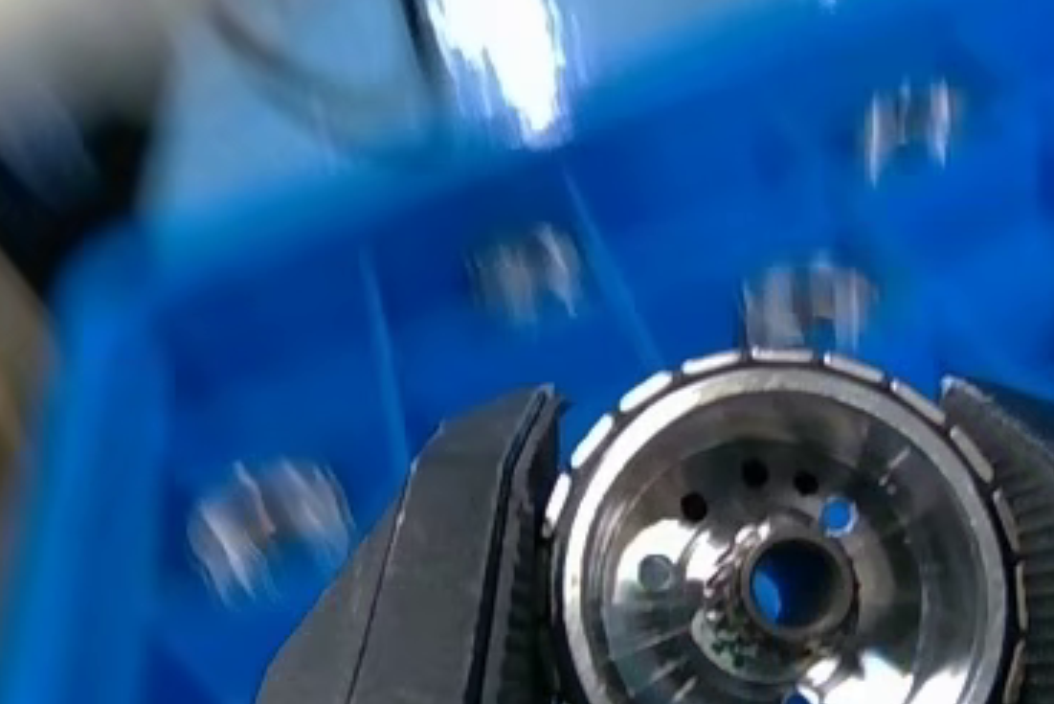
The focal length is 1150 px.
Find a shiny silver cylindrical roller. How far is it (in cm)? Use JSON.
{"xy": [791, 616], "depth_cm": 8.3}
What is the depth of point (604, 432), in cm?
8.6
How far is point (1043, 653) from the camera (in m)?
0.076
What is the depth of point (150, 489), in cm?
22.0
